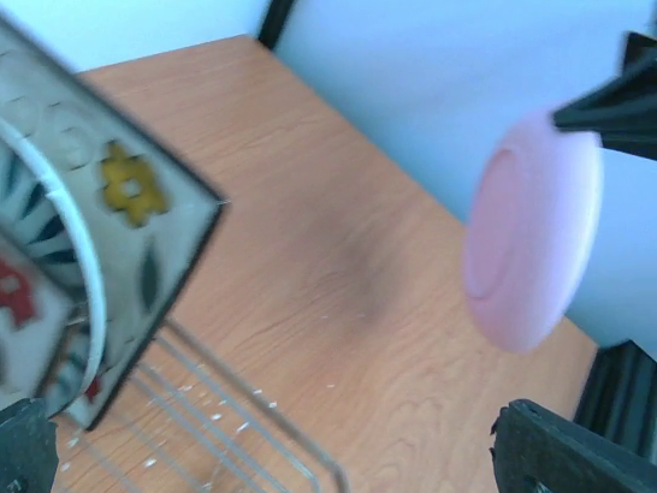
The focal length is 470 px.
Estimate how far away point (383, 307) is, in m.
0.536
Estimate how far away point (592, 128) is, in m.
0.288
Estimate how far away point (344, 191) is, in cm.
62.9
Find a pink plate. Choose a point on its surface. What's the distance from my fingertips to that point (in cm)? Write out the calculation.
Where the fingertips would meet: pixel (274, 432), depth ≈ 9.5 cm
Pink plate: pixel (532, 225), depth ≈ 30.5 cm
Ahead = object depth − fingertip depth = 30.5 − 9.5 = 21.0 cm
Right of the fingertips ≈ 17.1 cm
Down from the fingertips ≈ -5.7 cm
Total distance = √(ahead² + right² + down²) = √(21.0² + 17.1² + (-5.7)²) = 27.7 cm
